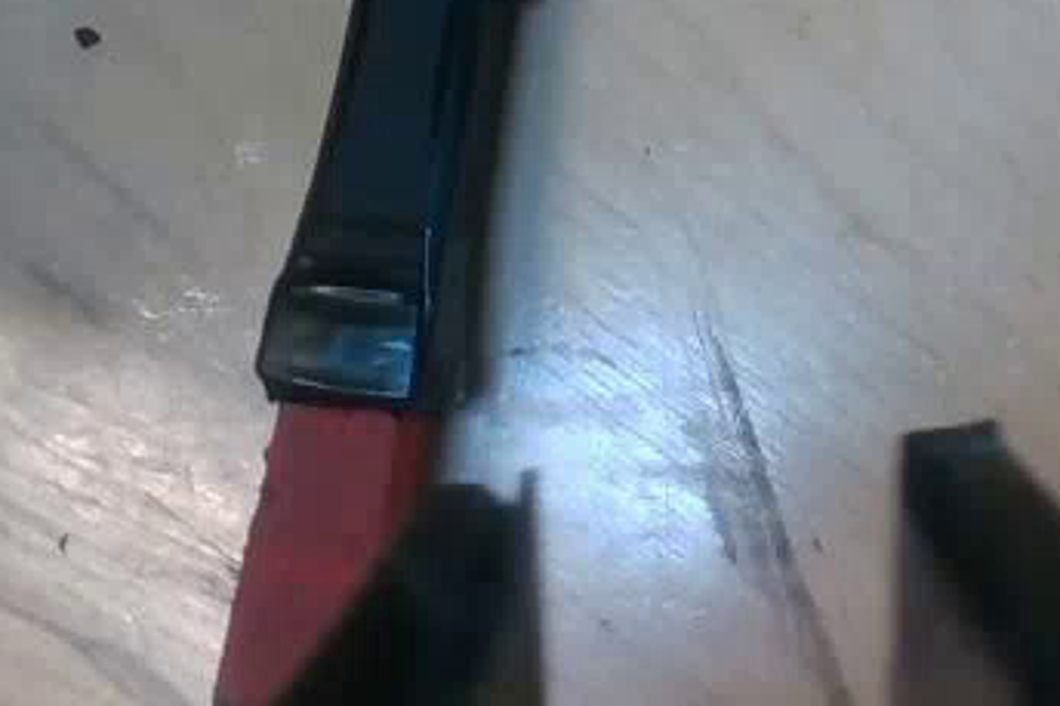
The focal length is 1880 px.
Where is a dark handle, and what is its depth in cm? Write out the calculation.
Location: (374, 300)
Edges: (318, 161), (486, 197)
Span in the image = sqrt((486 - 318)^2 + (197 - 161)^2) = 172 px
Physical span ≈ 2.7 cm
Depth = focal length * physical span / span in the image = 1880 * 2.7 / 172 = 29.5 cm
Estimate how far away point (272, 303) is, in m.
0.280
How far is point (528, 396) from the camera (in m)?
0.298
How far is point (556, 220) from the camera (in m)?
0.300
